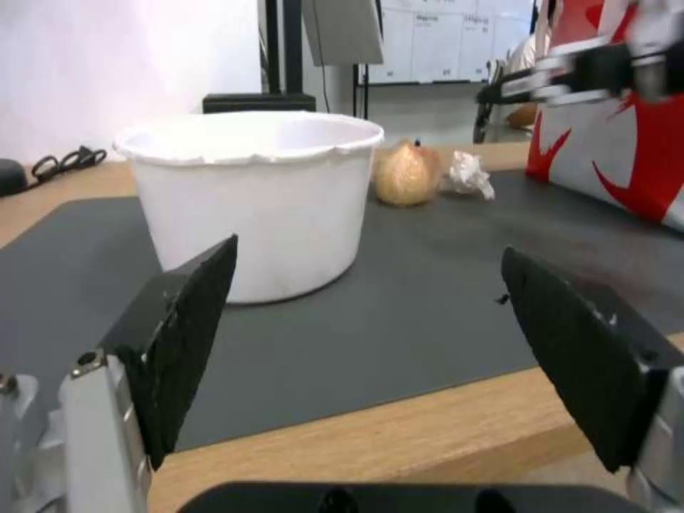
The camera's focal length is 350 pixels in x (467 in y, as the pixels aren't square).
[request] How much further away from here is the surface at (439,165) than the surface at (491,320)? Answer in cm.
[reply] 22.6
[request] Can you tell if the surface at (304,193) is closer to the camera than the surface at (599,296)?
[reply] Nope.
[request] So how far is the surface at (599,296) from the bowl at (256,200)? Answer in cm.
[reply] 19.2
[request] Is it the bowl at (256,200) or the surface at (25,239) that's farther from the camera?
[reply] surface at (25,239)
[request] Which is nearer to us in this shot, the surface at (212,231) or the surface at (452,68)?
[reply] surface at (212,231)
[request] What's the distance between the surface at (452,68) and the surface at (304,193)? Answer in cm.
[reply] 311.0
